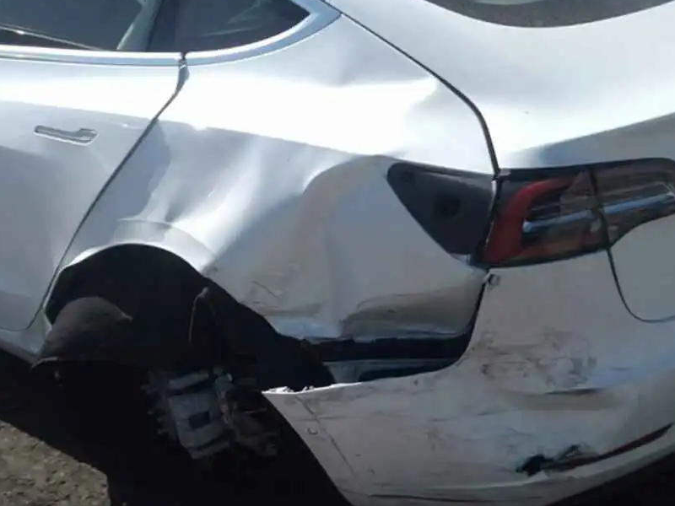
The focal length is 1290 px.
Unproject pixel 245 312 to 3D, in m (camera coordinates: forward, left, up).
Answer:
(2.89, 0.21, -0.13)

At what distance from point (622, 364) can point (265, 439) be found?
102cm

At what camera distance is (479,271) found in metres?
2.58

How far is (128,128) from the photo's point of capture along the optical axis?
10.2 ft

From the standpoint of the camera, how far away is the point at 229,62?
302cm

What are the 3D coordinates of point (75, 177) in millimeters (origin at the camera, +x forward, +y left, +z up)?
(3222, 659, 189)

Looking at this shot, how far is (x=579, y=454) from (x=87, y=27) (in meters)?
1.69

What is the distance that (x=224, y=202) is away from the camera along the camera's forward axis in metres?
2.90

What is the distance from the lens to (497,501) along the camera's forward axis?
280 cm

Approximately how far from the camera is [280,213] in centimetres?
278

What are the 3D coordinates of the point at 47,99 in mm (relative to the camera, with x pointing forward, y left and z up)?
(3313, 749, 395)

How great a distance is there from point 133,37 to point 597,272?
135cm

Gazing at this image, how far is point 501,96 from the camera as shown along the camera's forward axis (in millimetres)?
2666

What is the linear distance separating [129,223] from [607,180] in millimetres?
1157

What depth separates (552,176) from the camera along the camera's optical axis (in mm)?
2540

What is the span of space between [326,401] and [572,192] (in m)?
0.69

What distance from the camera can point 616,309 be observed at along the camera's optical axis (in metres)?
2.65

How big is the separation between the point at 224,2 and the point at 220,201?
52 cm
